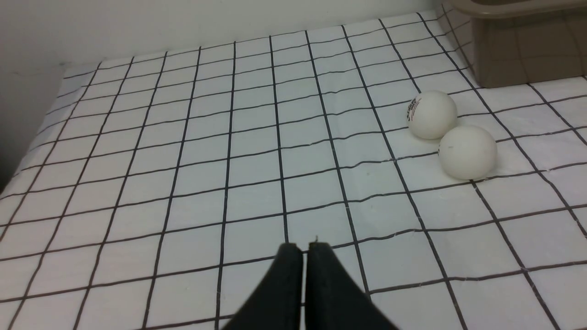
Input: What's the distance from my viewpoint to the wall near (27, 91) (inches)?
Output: 23.9
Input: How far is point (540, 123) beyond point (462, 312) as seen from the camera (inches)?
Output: 4.4
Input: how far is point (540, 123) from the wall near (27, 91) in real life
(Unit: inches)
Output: 25.8
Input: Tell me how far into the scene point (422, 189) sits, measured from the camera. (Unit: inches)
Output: 12.9
